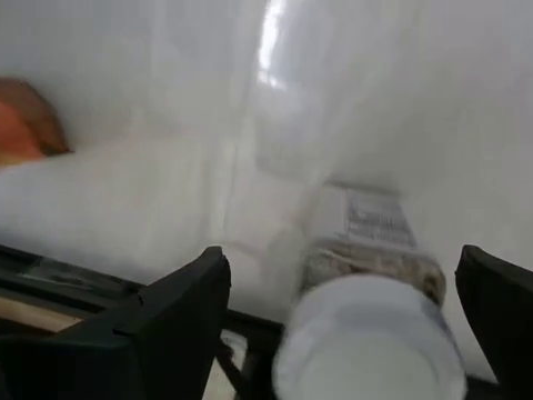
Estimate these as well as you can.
Q: What's the fingertip-to-target distance if the target is the white-lidded jar seen at (368, 317)? Reply in plain English.
A: Distance from the fingertips to the white-lidded jar seen at (368, 317): 36 mm.
